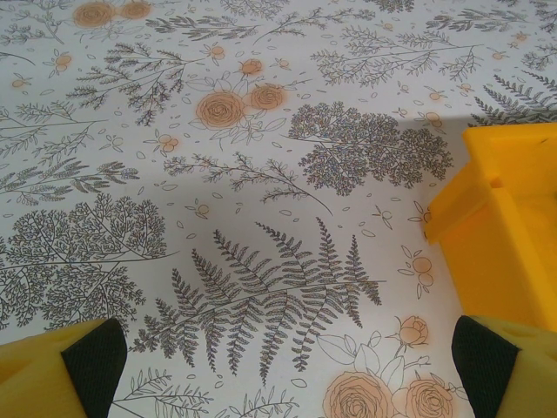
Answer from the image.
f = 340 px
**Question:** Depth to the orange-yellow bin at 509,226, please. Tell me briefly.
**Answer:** The depth is 0.155 m.

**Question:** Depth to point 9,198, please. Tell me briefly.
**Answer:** The depth is 0.245 m.

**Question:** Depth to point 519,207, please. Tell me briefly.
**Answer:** The depth is 0.248 m.

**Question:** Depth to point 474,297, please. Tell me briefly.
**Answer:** The depth is 0.199 m.

